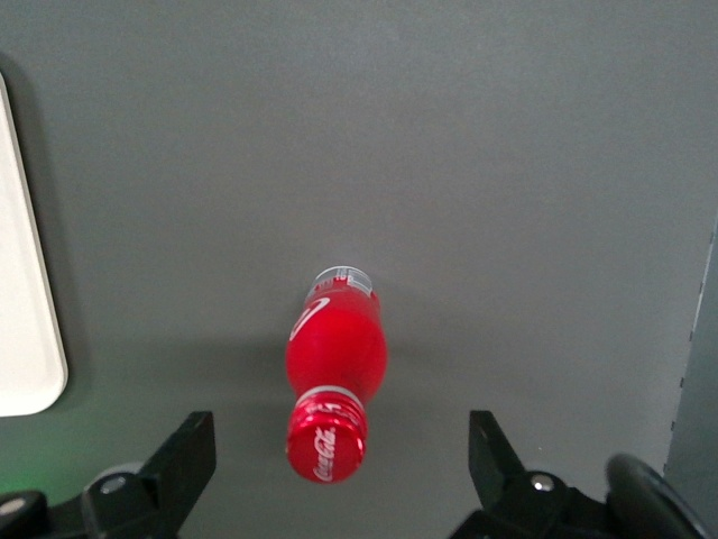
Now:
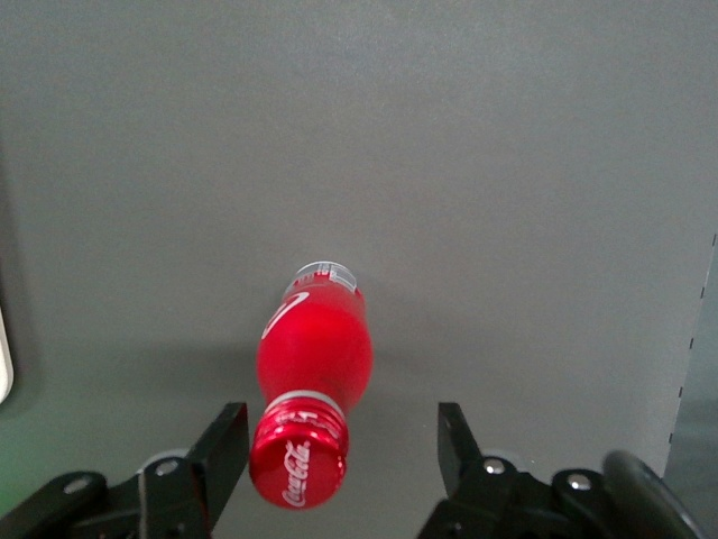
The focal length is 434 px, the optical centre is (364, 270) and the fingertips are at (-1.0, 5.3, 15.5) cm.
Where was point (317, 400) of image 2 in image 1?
[339, 394]
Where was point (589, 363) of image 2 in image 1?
[593, 356]
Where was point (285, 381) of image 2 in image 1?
[312, 377]
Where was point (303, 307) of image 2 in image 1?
[325, 312]
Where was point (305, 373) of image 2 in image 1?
[329, 370]
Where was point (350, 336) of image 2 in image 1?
[367, 337]
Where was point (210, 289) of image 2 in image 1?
[239, 293]
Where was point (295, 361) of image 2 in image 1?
[320, 360]
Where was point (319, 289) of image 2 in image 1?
[338, 294]
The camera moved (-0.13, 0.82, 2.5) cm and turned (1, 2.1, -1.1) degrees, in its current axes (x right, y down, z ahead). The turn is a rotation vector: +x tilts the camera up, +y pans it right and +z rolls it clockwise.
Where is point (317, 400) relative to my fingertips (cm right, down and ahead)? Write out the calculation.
Same point in image 1: (339, 394)
Lens distortion: small
Without the rotation = (339, 394) rotated by (-1, -2.1, 1.1) degrees = (320, 402)
Shift in x = 320 - 317 = 3 px, too small to triangulate
Estimated depth ≈ 12.7 cm
Right of the camera = (x - centre x) * depth / focal length = (317 - 364) * 12.7 / 434 = -1.4 cm
Down from the camera = (y - centre y) * depth / focal length = (400 - 270) * 12.7 / 434 = 3.8 cm
From the fingertips = (right, down, depth) - fingertips = (-1.4, 3.8, 12.7) - (-1.0, 5.3, 15.5) = (-0.4, -1.5, -2.8) cm
Between the fingers? no
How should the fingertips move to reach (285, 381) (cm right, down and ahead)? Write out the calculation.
Same point in image 1: (312, 377)
Lens distortion: small
Without the rotation = (312, 377) rotated by (-1, -2.1, 1.1) degrees = (293, 384)
Shift in x = 293 - 285 = 8 px, too small to triangulate
Estimated depth ≈ 14.9 cm
Right of the camera = (x - centre x) * depth / focal length = (285 - 364) * 14.9 / 434 = -2.7 cm
Down from the camera = (y - centre y) * depth / focal length = (381 - 270) * 14.9 / 434 = 3.8 cm
From the fingertips = (right, down, depth) - fingertips = (-2.7, 3.8, 14.9) - (-1.0, 5.3, 15.5) = (-1.7, -1.5, -0.6) cm
Between the fingers? maybe
